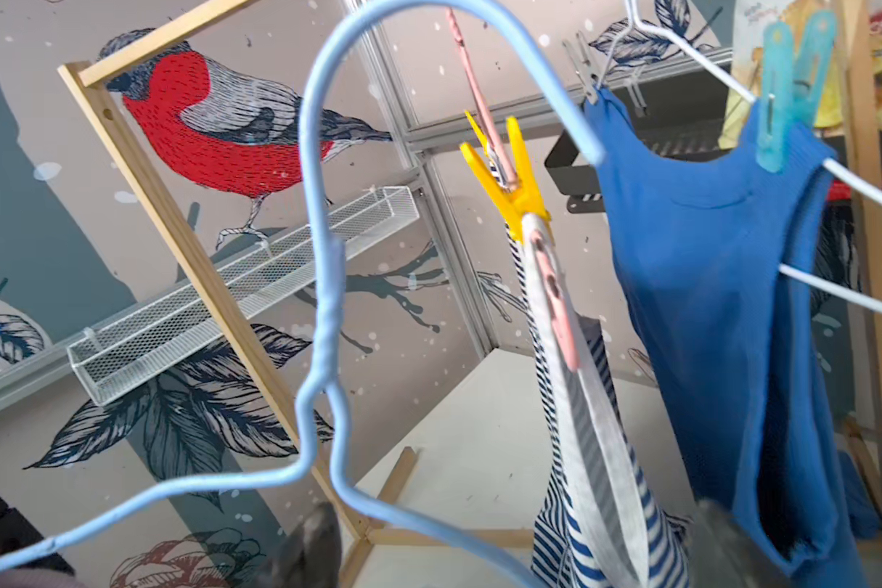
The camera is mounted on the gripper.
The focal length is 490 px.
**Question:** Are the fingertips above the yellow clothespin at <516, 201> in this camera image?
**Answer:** no

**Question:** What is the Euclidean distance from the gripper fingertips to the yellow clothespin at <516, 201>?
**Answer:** 12.8 cm

